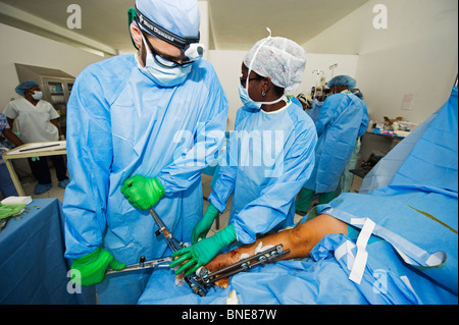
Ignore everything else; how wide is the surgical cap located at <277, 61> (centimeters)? 19.5
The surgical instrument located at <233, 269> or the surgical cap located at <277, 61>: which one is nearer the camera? surgical instrument
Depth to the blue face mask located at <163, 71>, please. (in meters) 0.589
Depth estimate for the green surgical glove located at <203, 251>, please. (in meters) 0.628
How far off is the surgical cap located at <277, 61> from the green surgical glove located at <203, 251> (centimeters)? 66.9
